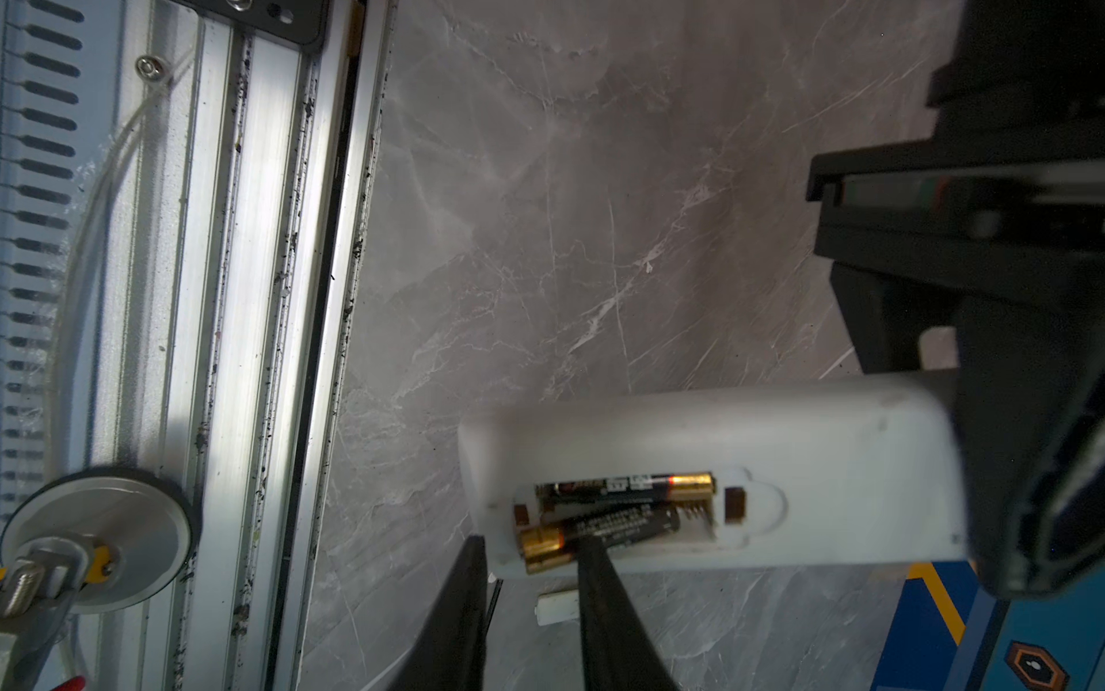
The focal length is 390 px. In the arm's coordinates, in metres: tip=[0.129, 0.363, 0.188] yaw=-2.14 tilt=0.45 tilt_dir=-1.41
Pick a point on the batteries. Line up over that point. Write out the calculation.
Batteries: at (633, 484)
Where the gripper would land: (525, 536)
Gap right in the picture: about 0.026 m
Gap up in the picture: about 0.013 m
Picture right, in the arm's axes = (cos(yaw), sin(yaw)) = (cos(-2.14), sin(-2.14)) = (-0.539, -0.842)
Picture up, in the arm's axes = (-sin(yaw), cos(yaw)) = (0.842, -0.539)
Move = gap right * picture right + gap up * picture up = 0.026 * (-0.539, -0.842) + 0.013 * (0.842, -0.539) = (-0.003, -0.029) m
Target = tip + move = (0.129, 0.363) + (-0.003, -0.029) = (0.126, 0.334) m
Distance to move = sqrt((-0.003)^2 + (-0.029)^2) = 0.029 m
Lined up before moving (within 0.02 m)? 0.029 >= 0.02, so no
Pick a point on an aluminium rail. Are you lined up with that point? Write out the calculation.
Aluminium rail: at (239, 300)
Where the gripper would land: (525, 536)
Gap right in the picture: about -0.108 m
Gap up in the picture: about 0.046 m
Picture right, in the arm's axes = (cos(yaw), sin(yaw)) = (cos(-2.14), sin(-2.14)) = (-0.539, -0.842)
Picture up, in the arm's axes = (-sin(yaw), cos(yaw)) = (0.842, -0.539)
Move = gap right * picture right + gap up * picture up = -0.108 * (-0.539, -0.842) + 0.046 * (0.842, -0.539) = (0.097, 0.066) m
Target = tip + move = (0.129, 0.363) + (0.097, 0.066) = (0.226, 0.429) m
Distance to move = sqrt(0.097^2 + 0.066^2) = 0.117 m
Lined up (within 0.02 m)? 0.117 >= 0.02, so no
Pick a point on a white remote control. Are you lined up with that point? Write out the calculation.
White remote control: at (777, 442)
Where the gripper would land: (525, 536)
Gap right in the picture: about 0.056 m
Gap up in the picture: about 0.026 m
Picture right, in the arm's axes = (cos(yaw), sin(yaw)) = (cos(-2.14), sin(-2.14)) = (-0.539, -0.842)
Picture up, in the arm's axes = (-sin(yaw), cos(yaw)) = (0.842, -0.539)
Move = gap right * picture right + gap up * picture up = 0.056 * (-0.539, -0.842) + 0.026 * (0.842, -0.539) = (-0.008, -0.061) m
Target = tip + move = (0.129, 0.363) + (-0.008, -0.061) = (0.121, 0.302) m
Distance to move = sqrt((-0.008)^2 + (-0.061)^2) = 0.062 m
Lined up (within 0.02 m)? 0.062 >= 0.02, so no
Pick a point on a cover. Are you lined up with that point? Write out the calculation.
Cover: at (556, 608)
Where the gripper would land: (525, 536)
Gap right in the picture: about 0.081 m
Gap up in the picture: about -0.192 m
Picture right, in the arm's axes = (cos(yaw), sin(yaw)) = (cos(-2.14), sin(-2.14)) = (-0.539, -0.842)
Picture up, in the arm's axes = (-sin(yaw), cos(yaw)) = (0.842, -0.539)
Move = gap right * picture right + gap up * picture up = 0.081 * (-0.539, -0.842) + (-0.192) * (0.842, -0.539) = (-0.205, 0.035) m
Target = tip + move = (0.129, 0.363) + (-0.205, 0.035) = (-0.076, 0.398) m
Distance to move = sqrt((-0.205)^2 + 0.035^2) = 0.208 m
Lined up (within 0.02 m)? 0.208 >= 0.02, so no
